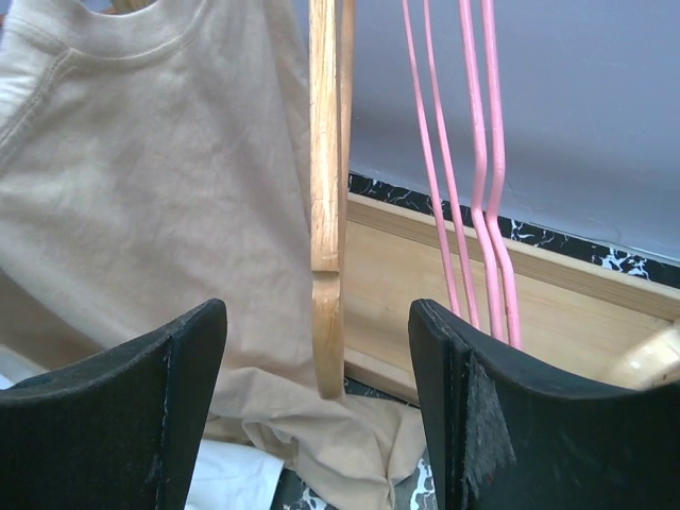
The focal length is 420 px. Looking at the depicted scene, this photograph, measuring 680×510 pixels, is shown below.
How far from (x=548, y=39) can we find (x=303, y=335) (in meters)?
0.418

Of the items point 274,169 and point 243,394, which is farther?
point 274,169

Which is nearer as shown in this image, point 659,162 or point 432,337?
point 432,337

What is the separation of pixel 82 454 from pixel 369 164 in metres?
0.676

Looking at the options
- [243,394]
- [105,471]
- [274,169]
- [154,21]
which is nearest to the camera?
[105,471]

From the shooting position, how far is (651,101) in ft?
1.487

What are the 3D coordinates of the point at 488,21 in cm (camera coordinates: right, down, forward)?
(16.3, -26.1, 45.6)

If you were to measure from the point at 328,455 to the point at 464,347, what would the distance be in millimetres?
368

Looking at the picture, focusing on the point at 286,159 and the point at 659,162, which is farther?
the point at 659,162

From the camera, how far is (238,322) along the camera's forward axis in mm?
386

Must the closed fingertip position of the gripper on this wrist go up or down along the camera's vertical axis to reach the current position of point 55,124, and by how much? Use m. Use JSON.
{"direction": "up", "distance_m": 0.079}

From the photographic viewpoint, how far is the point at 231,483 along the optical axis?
0.418m

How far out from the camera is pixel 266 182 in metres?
0.402

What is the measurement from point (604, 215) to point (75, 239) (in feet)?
2.057

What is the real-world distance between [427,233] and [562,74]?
24.7 centimetres

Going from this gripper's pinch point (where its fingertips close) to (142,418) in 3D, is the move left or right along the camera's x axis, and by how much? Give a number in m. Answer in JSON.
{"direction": "left", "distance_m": 0.032}

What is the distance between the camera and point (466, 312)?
0.545 metres

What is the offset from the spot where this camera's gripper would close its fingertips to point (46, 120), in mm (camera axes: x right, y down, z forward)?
(-125, -79, 38)

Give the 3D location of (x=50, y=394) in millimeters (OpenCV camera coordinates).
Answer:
(-44, 20, 62)

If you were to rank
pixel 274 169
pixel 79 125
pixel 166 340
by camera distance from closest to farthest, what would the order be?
1. pixel 166 340
2. pixel 79 125
3. pixel 274 169

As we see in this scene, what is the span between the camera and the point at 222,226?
0.343 meters

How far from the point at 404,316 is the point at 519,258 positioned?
0.555 feet

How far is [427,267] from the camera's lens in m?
0.586

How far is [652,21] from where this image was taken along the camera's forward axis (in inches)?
15.90

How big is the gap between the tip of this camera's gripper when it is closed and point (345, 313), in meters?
0.408

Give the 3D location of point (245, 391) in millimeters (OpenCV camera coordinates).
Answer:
(-76, 106, 334)

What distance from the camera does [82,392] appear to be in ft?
0.216
